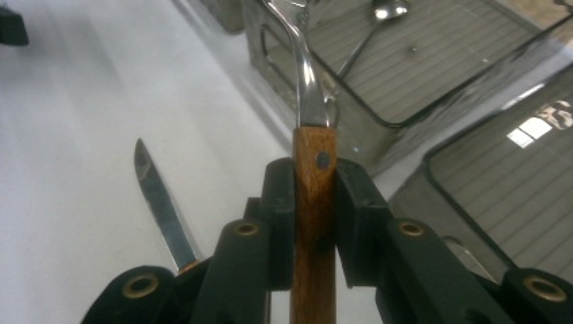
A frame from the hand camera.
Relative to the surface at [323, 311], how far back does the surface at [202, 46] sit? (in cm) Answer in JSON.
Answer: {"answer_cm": 18.7}
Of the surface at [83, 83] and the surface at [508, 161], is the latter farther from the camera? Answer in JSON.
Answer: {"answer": false}
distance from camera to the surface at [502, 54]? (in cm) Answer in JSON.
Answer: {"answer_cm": 26.8}
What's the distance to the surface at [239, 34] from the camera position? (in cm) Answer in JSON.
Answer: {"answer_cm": 27.9}
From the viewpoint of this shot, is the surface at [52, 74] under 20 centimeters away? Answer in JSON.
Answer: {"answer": false}
